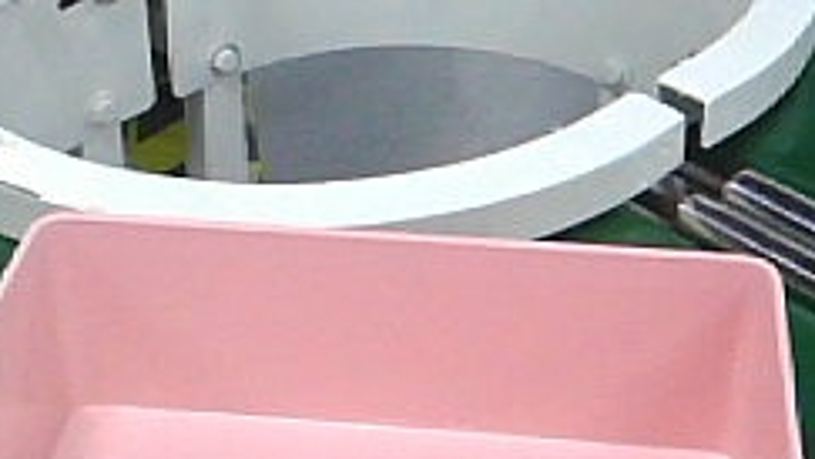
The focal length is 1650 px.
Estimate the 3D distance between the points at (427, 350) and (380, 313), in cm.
2.7
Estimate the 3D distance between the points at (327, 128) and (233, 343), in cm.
171.7
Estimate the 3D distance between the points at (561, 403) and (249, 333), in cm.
14.1
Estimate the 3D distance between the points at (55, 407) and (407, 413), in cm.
15.6
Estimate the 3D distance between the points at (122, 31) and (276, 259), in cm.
61.7
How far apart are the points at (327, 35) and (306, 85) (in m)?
1.091
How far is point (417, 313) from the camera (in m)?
0.718
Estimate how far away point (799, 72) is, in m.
0.995
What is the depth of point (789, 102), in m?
0.987
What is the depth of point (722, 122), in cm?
93.7
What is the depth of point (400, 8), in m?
1.427
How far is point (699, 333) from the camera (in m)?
0.706
